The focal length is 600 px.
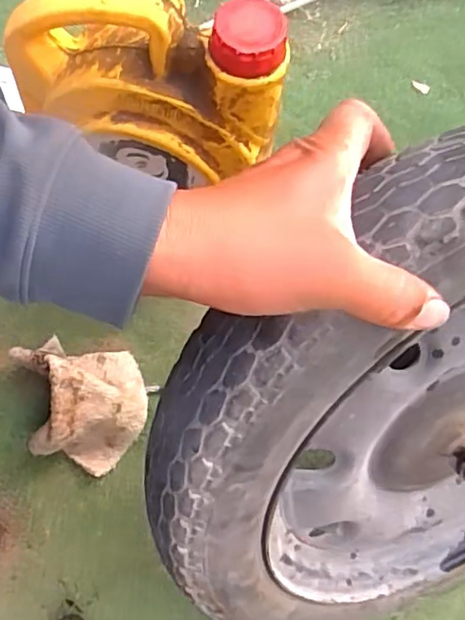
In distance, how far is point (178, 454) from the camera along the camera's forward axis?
328 mm

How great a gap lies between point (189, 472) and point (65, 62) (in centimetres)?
37.0

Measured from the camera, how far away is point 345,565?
0.493 meters

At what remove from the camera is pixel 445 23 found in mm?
786

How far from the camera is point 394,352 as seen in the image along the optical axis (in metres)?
0.315

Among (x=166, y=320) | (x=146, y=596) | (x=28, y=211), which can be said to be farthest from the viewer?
(x=166, y=320)

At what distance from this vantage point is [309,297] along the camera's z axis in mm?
264

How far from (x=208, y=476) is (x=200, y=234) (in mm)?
135

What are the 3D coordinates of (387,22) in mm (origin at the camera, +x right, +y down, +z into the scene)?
(202, -379, 787)

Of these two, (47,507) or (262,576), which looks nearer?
(262,576)

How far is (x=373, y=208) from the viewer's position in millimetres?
296

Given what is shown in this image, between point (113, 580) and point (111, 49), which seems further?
point (113, 580)

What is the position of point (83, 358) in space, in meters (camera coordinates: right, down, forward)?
(-0.158, 0.050, 0.622)

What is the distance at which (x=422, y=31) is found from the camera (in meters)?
0.781

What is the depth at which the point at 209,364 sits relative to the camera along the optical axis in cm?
31.3

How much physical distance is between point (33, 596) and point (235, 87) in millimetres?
505

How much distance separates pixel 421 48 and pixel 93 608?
0.757 m

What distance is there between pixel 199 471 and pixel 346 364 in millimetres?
96

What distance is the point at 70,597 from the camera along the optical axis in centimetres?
58.1

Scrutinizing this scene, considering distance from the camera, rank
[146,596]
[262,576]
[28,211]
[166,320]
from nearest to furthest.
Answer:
[28,211] < [262,576] < [146,596] < [166,320]

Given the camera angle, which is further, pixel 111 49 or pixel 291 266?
pixel 111 49

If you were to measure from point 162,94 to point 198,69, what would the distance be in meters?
0.033

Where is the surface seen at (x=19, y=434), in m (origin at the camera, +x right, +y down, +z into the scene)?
(-0.223, 0.129, 0.615)
